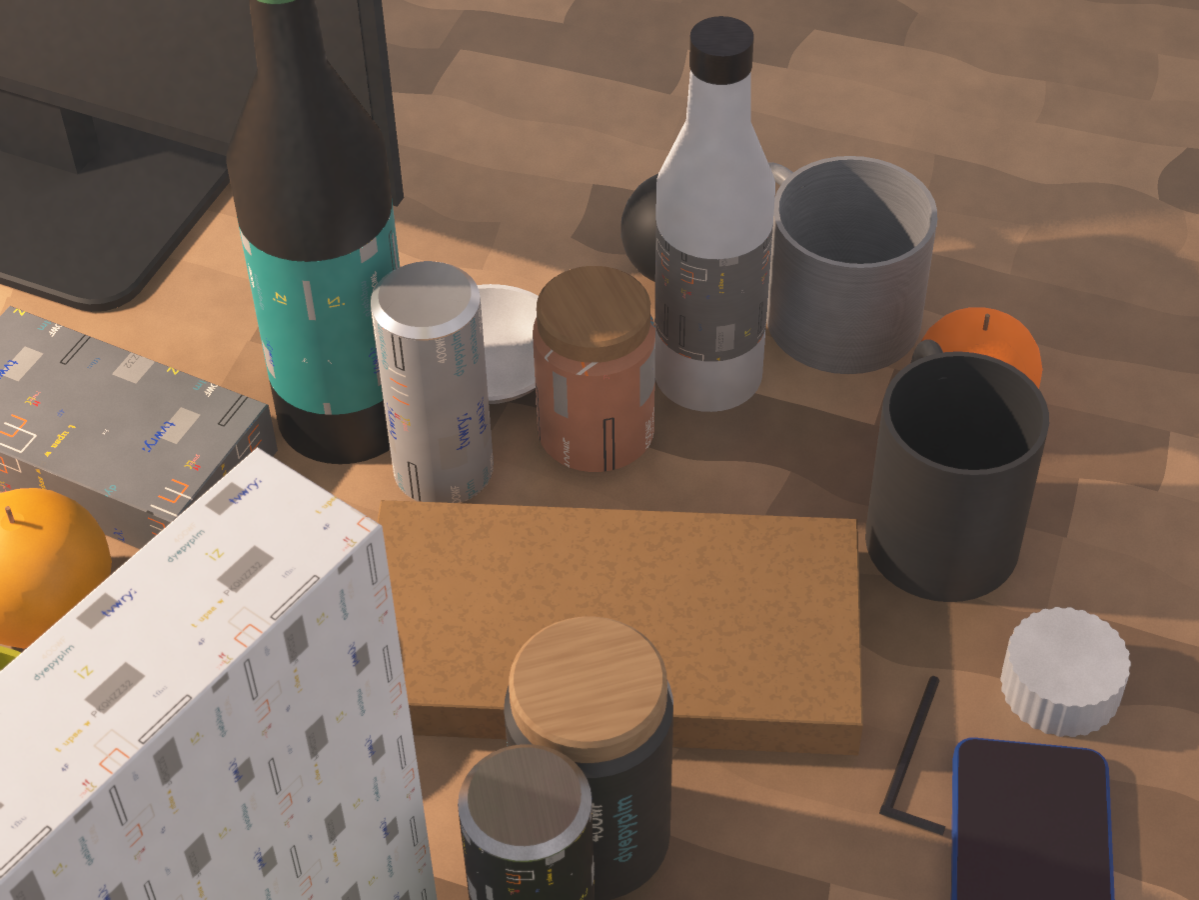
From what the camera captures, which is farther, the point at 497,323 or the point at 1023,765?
the point at 497,323

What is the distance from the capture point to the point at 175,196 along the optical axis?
1.229m

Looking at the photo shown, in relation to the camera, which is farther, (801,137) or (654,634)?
(801,137)

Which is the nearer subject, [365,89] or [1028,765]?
[1028,765]

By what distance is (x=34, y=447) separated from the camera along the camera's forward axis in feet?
3.489

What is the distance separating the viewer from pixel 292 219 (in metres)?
0.970

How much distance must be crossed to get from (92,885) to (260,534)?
0.405ft

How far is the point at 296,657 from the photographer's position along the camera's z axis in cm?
68.0

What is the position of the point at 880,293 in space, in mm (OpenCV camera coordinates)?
(149, -83, 1097)

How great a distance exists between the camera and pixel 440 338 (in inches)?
38.78

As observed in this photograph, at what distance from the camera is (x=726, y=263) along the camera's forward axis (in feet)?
3.414

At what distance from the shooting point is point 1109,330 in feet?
3.810

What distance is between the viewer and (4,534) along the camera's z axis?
983mm

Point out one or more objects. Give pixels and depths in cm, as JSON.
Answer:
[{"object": "box", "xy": [116, 427], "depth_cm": 107.2}, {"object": "cap", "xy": [1065, 671], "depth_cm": 98.0}]

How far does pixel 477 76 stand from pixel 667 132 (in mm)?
132

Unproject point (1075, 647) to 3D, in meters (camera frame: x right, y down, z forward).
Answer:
(0.228, 0.094, 0.989)

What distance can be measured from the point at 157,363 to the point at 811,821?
42.4cm

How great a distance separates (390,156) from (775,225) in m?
0.209
